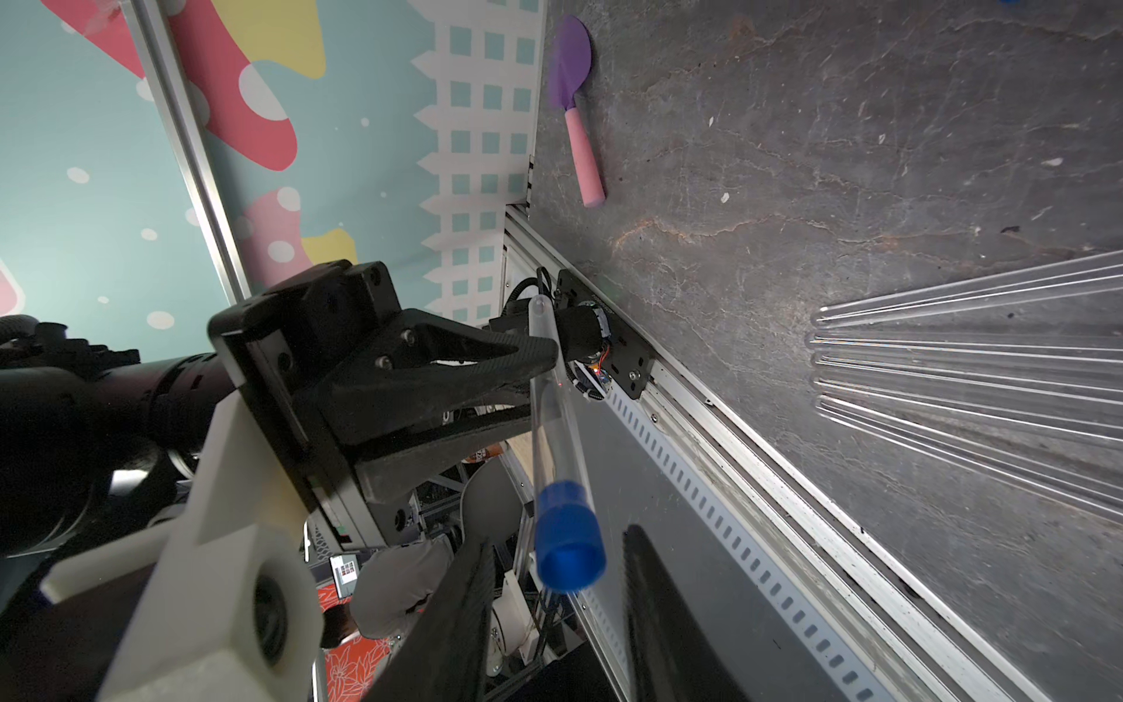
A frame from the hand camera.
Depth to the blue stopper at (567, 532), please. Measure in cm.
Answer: 8.4
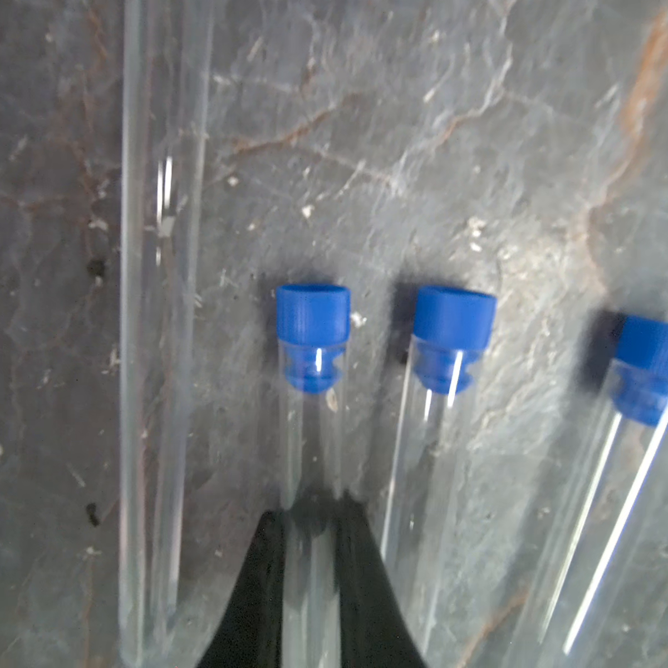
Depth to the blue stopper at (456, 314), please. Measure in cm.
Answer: 7.5
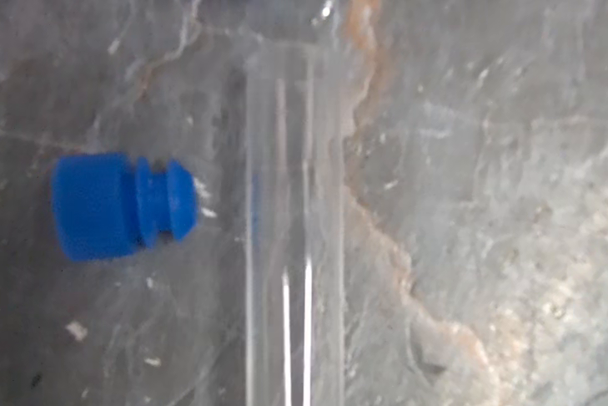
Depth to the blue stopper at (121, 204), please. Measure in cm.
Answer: 8.4
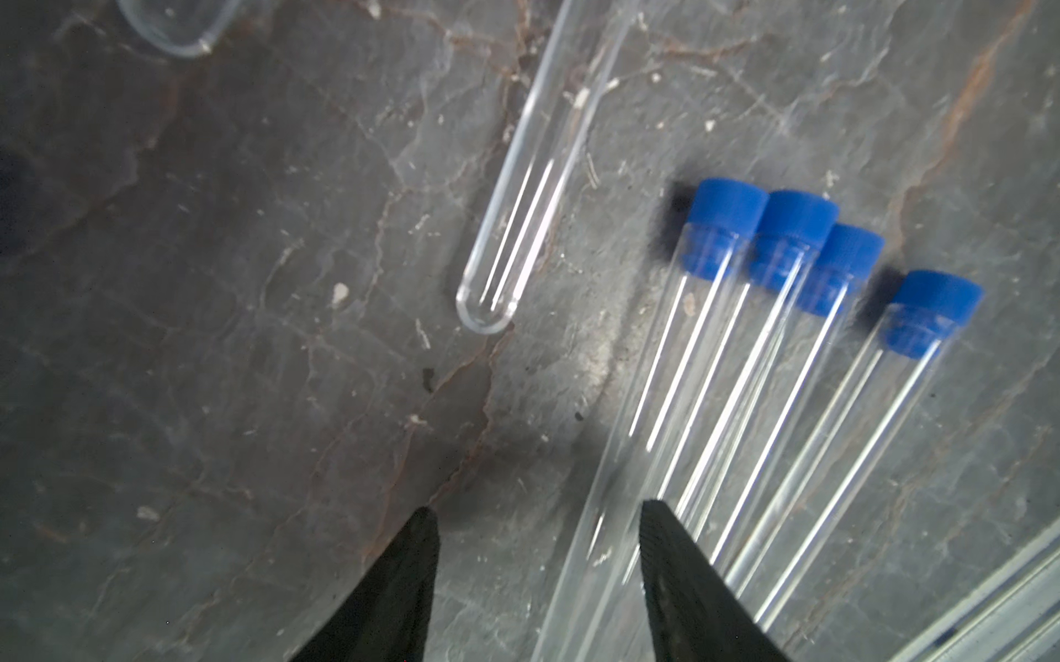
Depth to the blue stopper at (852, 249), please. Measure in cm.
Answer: 8.7
